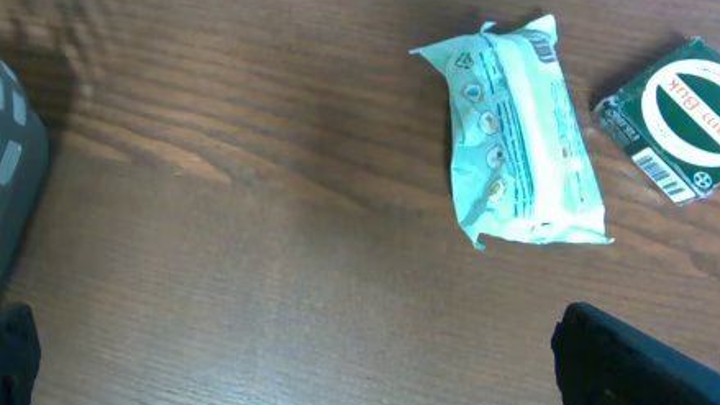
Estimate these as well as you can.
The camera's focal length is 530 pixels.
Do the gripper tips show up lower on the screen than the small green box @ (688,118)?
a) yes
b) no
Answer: a)
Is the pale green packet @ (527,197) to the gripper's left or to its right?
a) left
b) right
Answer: b)
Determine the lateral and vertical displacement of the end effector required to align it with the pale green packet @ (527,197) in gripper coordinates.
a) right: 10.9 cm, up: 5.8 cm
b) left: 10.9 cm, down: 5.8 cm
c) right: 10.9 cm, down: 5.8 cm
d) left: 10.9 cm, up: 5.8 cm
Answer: c)
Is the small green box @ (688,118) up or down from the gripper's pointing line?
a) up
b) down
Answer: b)
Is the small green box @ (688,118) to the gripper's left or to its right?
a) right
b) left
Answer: a)
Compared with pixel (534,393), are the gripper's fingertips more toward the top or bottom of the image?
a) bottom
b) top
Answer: b)
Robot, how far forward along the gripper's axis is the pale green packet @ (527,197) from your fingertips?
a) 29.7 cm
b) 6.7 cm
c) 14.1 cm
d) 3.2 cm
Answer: c)
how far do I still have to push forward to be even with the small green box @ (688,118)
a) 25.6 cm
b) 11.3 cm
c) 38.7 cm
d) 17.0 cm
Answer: d)
